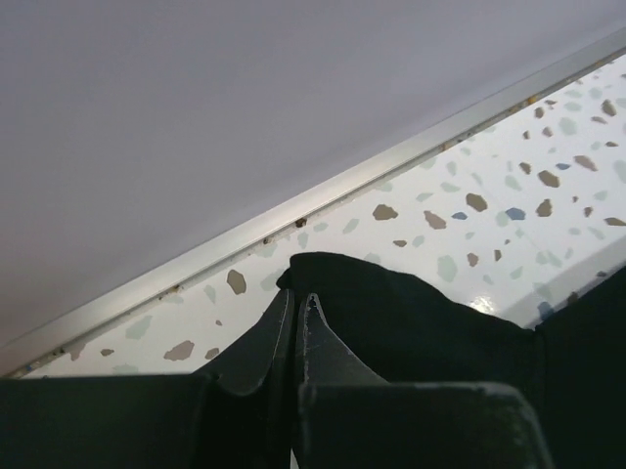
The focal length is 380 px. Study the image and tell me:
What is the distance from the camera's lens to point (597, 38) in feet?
1.234

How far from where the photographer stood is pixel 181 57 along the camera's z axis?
16.8 cm

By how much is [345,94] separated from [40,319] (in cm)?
26.5

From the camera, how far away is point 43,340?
0.266 metres

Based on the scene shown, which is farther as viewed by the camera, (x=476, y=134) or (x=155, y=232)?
(x=476, y=134)

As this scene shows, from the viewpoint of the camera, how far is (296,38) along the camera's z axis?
0.191 m

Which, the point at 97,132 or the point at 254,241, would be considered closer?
the point at 97,132

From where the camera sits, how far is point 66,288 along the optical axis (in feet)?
0.856

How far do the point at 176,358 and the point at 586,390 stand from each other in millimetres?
273

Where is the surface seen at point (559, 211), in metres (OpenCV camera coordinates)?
(0.197, -0.021, 0.309)

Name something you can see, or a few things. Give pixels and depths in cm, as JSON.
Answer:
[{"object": "black cloth", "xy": [411, 314], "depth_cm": 26.2}]

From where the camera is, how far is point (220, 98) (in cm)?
19.7

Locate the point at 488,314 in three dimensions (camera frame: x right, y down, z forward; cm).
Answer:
(12.2, 5.5, 27.3)

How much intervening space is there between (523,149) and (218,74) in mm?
275

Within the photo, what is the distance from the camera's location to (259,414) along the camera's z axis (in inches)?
1.95

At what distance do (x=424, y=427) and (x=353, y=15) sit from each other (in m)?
0.212

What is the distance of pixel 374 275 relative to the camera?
25.7 cm

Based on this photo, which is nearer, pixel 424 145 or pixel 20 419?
pixel 20 419
